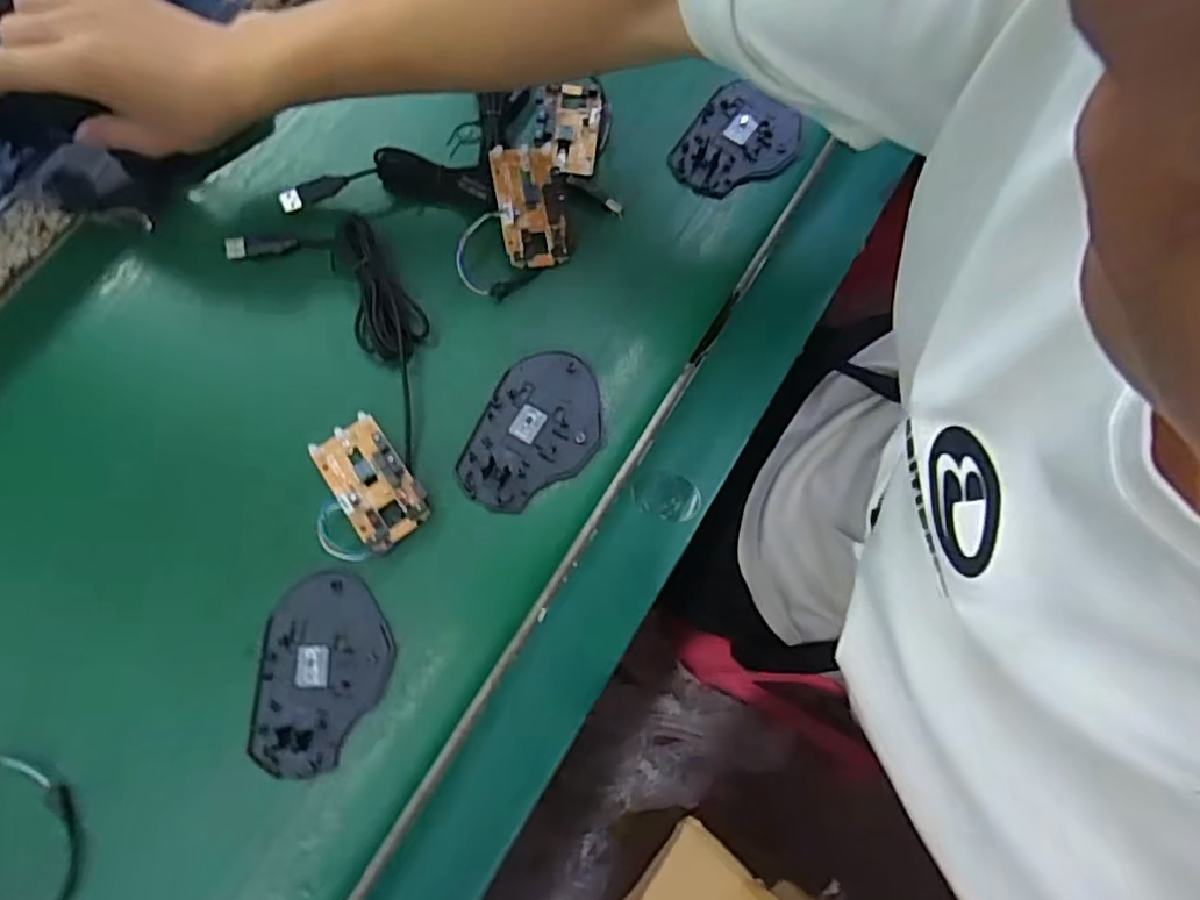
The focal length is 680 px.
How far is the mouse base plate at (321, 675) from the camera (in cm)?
39.4
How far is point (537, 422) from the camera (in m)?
0.428
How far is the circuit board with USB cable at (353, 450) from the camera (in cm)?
43.6
